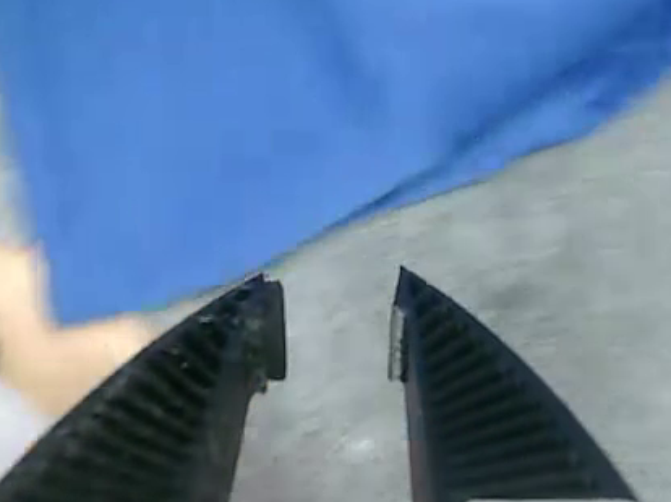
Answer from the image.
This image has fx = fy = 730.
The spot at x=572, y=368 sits 23.3 cm from the camera.
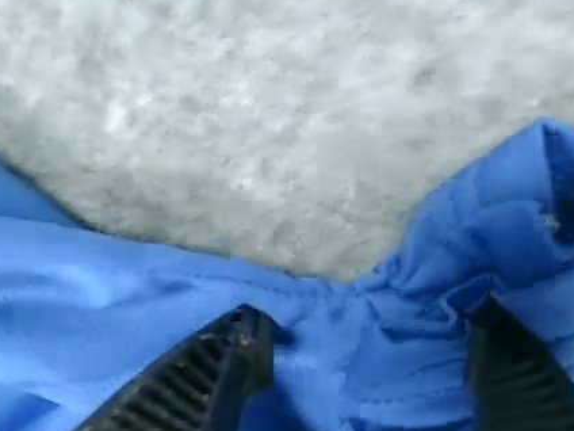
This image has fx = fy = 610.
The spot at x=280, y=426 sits 13.5 cm from the camera.
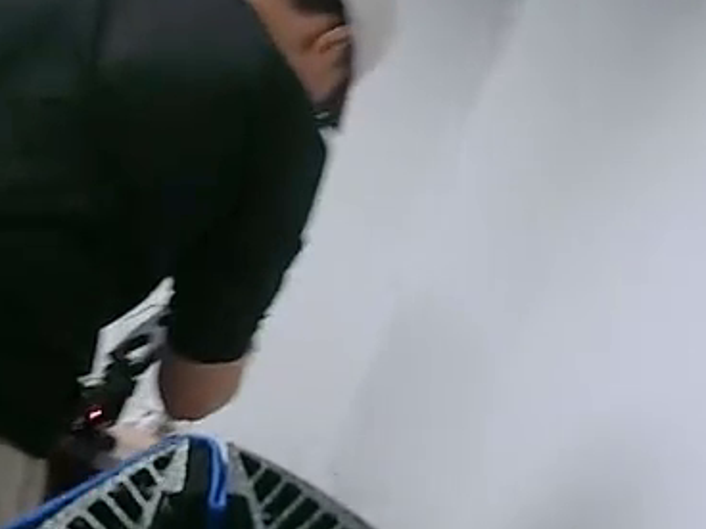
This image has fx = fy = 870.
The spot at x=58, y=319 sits 67.0 cm from the camera.
